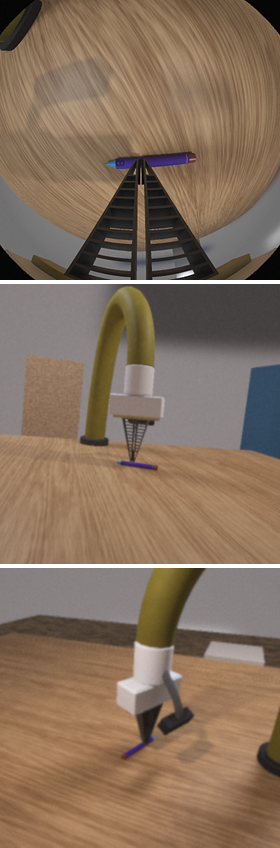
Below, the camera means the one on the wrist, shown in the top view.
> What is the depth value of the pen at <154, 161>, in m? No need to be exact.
0.10 meters or so.
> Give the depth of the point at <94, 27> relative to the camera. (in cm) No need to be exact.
5 centimeters from the camera.
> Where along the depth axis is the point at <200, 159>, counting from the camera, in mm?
Maybe 119 millimeters.
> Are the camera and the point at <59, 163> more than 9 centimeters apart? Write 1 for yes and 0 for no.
1
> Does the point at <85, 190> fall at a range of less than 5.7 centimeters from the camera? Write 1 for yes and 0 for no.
0
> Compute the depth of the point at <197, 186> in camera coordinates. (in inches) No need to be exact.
Depth: 6 inches.
